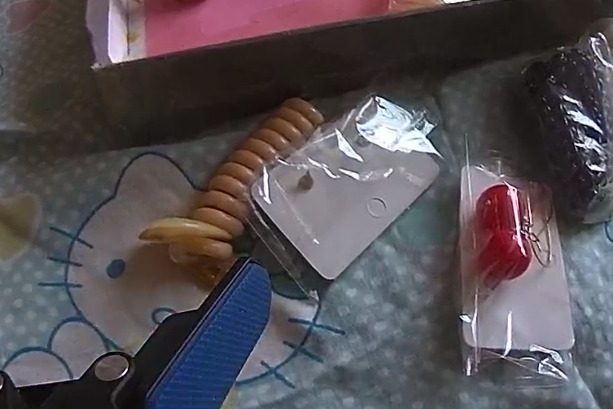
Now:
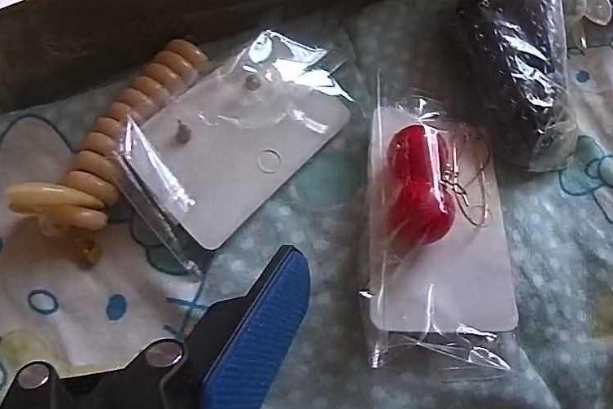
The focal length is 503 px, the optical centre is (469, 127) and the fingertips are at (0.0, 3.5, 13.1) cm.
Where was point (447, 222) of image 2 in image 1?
[525, 263]
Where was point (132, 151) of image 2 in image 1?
[270, 196]
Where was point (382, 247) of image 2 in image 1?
[475, 281]
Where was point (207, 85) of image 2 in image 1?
[327, 142]
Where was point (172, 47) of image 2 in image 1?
[290, 105]
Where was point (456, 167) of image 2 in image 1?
[530, 219]
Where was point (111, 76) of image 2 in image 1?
[228, 123]
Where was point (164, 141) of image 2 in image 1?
[289, 187]
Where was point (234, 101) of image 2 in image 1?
[349, 156]
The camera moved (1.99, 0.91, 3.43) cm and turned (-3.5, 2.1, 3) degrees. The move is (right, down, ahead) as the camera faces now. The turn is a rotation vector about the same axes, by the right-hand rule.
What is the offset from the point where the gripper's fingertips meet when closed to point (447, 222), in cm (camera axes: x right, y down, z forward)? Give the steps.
In image 1: (525, 263)
Lens distortion: small
Without the rotation = (525, 263) rotated by (3.5, -2.1, -3) degrees = (512, 228)
Disparity in x = 512 − 447 = 65 px
Pixels from centre = 512 − 469 = 43 px
Depth = (focal length × move right − pixels from centre × move ahead) ÷ disparity = (503 × 1.99 − 43 × 3.43) ÷ 65 = (1000.97 − 147.49) ÷ 65 = 853.48 ÷ 65 = 13.1 cm
Right of the camera = (x − centre x) × depth ÷ focal length = (447 − 469) × 13.1 ÷ 503 = -0.6 cm
Down from the camera = (y − centre y) × depth ÷ focal length = (222 − 127) × 13.1 ÷ 503 = 2.5 cm
Offset = (right, down, depth) − fingertips = (-0.6, 2.5, 13.1) − (0.0, 3.5, 13.1) = (-0.6, -1.0, 0.0) cm
Between the fingers? yes
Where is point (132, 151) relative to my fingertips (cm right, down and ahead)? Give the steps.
In image 1: (270, 196)
Lens distortion: too large to triangulate
Depth by eye ≈ 11.1 cm
Right of the camera ≈ -8.9 cm
Down from the camera ≈ 0.6 cm
Offset = (right, down, depth) − fingertips = (-8.9, 0.6, 11.1) − (0.0, 3.5, 13.1) = (-8.9, -2.9, -2.0) cm
Between the fingers? no
